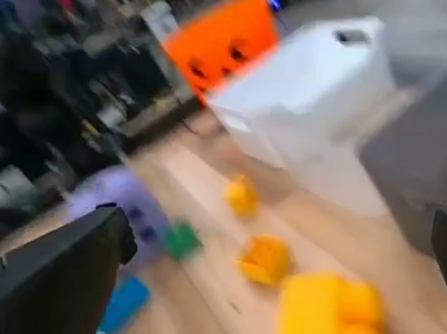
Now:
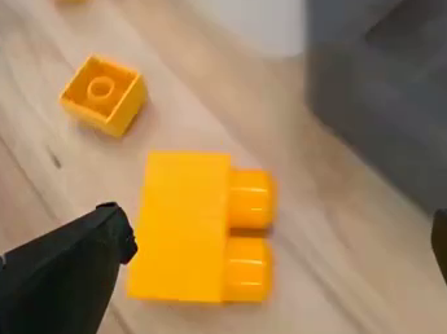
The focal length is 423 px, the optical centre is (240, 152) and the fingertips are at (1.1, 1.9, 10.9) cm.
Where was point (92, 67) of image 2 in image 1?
[253, 241]
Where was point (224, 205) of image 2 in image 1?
[335, 305]
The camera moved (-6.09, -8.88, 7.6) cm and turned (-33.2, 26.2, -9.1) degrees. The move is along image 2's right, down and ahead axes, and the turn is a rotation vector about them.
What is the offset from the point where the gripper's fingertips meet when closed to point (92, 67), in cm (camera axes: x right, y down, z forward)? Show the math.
Match in image 1: (253, 241)
Lens distortion: small
Without the rotation = (253, 241) rotated by (33.2, -26.2, 9.1) degrees = (42, -38)
Disparity in y = -38 − 67 = -105 px
Pixels from centre = -38 − 152 = -190 px
Depth = (focal length × move down − pixels from centre × move ahead) ÷ disparity = (423 × (-8.88) − (-190) × 7.6) ÷ (-105) = (-3756.24 − (-1444)) ÷ (-105) = -2312.24 ÷ (-105) = 22.0 cm
Right of the camera = (x − centre x) × depth ÷ focal length = (92 − 240) × 22.0 ÷ 423 = -7.7 cm
Down from the camera = (y − centre y) × depth ÷ focal length = (67 − 152) × 22.0 ÷ 423 = -4.4 cm
From the fingertips = (right, down, depth) − fingertips = (-7.7, -4.4, 22.0) − (1.1, 1.9, 10.9) = (-8.8, -6.3, 11.1) cm
Between the fingers? no
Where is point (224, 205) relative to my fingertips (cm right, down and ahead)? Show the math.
Match in image 1: (335, 305)
Lens distortion: small
Without the rotation = (335, 305) rotated by (33.2, -26.2, 9.1) degrees = (128, 45)
Disparity in y = 45 − 205 = -160 px
Pixels from centre = 45 − 152 = -107 px
Depth = (focal length × move down − pixels from centre × move ahead) ÷ disparity = (423 × (-8.88) − (-107) × 7.6) ÷ (-160) = (-3756.24 − (-813.2)) ÷ (-160) = -2943.04 ÷ (-160) = 18.4 cm
Right of the camera = (x − centre x) × depth ÷ focal length = (224 − 240) × 18.4 ÷ 423 = -0.7 cm
Down from the camera = (y − centre y) × depth ÷ focal length = (205 − 152) × 18.4 ÷ 423 = 2.3 cm
From the fingertips = (right, down, depth) − fingertips = (-0.7, 2.3, 18.4) − (1.1, 1.9, 10.9) = (-1.8, 0.4, 7.5) cm
Between the fingers? no
